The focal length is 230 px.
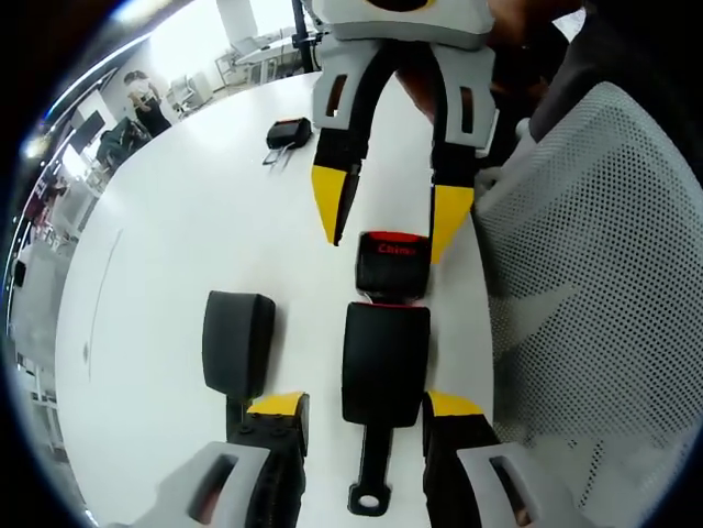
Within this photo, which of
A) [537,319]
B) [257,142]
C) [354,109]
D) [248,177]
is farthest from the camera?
[257,142]

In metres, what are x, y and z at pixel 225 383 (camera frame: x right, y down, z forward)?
(-0.096, 0.074, 0.131)

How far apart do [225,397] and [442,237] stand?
0.650 feet

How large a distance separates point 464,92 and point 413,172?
0.136m

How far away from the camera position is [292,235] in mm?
197

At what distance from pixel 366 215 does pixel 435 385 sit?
0.491 ft

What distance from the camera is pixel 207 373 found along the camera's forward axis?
133mm

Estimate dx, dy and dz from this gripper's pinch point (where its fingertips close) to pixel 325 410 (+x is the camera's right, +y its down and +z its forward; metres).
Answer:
(-0.029, 0.034, 0.028)

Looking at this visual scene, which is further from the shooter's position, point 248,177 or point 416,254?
point 248,177

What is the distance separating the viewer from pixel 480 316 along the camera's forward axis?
161 mm

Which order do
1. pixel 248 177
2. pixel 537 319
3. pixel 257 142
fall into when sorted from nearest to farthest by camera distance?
pixel 537 319
pixel 248 177
pixel 257 142

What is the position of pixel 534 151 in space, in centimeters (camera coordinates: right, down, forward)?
(14.0, -10.3, 12.8)

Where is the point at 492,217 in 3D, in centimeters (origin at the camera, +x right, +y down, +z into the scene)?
(11.9, -5.6, 18.2)

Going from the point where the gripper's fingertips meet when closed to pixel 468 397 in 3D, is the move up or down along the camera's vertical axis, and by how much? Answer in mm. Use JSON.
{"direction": "down", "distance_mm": 27}

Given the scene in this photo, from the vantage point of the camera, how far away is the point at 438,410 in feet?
0.263

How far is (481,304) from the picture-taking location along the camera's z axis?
0.538 ft

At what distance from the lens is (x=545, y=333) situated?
0.412 ft

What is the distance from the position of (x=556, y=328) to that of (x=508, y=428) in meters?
0.096

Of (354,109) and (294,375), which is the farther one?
(294,375)

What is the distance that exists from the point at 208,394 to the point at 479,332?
0.227 m

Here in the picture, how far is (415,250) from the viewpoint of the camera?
15.1 centimetres

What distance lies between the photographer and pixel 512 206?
0.161m

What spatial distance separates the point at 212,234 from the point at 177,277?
0.062 meters

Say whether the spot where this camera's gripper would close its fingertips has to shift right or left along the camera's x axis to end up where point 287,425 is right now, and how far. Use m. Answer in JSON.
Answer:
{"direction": "left", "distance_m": 0.032}

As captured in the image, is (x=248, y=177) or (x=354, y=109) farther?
(x=248, y=177)

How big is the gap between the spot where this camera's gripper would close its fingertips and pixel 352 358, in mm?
21

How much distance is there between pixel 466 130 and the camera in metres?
0.094
